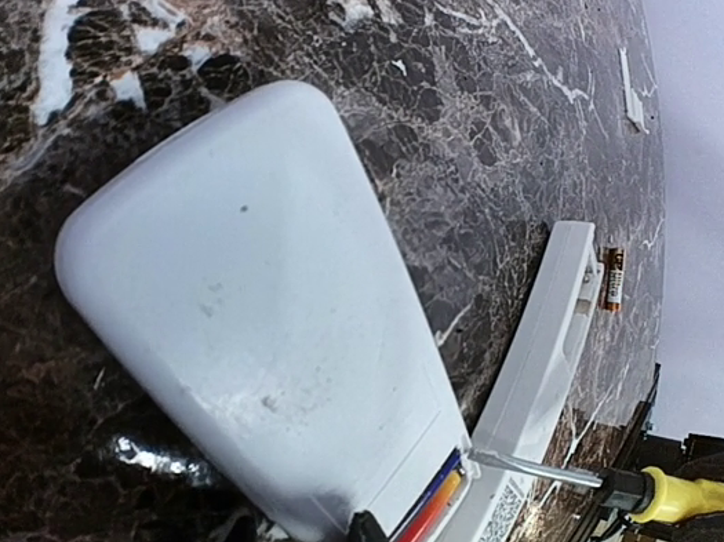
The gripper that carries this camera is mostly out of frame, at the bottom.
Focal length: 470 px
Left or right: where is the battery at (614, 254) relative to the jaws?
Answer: right
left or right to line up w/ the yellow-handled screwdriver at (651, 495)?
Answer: right
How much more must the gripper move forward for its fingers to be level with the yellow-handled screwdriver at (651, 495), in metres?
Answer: 0.011 m
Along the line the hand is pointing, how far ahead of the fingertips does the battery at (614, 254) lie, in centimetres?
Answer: 19.2 cm
